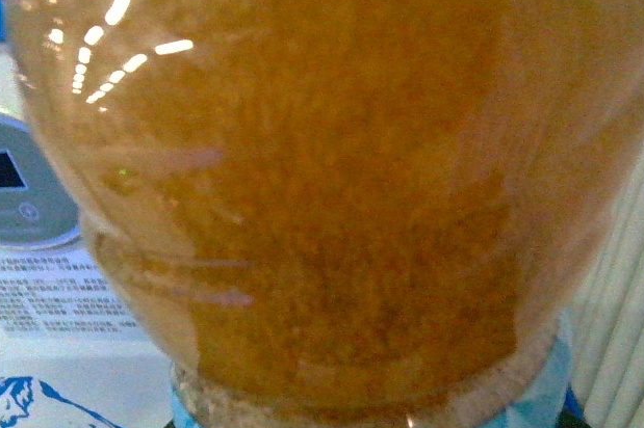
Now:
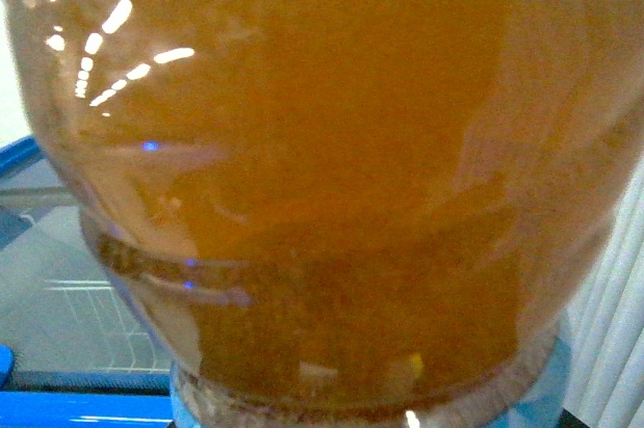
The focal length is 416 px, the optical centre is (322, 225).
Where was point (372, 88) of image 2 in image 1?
[374, 92]
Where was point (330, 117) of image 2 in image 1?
[332, 121]
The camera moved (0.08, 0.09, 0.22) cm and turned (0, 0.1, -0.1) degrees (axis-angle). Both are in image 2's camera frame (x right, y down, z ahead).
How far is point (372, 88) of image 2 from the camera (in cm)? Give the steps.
In image 1: (374, 92)
Lens distortion: small
Without the rotation = (374, 92) rotated by (0, -0.1, 0.1) degrees = (373, 92)
Disparity in y = 92 − 88 = 4 px, too small to triangulate
Depth by eye ≈ 15.5 cm
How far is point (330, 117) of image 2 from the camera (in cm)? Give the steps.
In image 1: (332, 121)
Lens distortion: small
Without the rotation = (332, 121) rotated by (0, -0.1, 0.1) degrees = (331, 121)
Disparity in y = 121 − 117 = 4 px, too small to triangulate
Depth by eye ≈ 15.5 cm
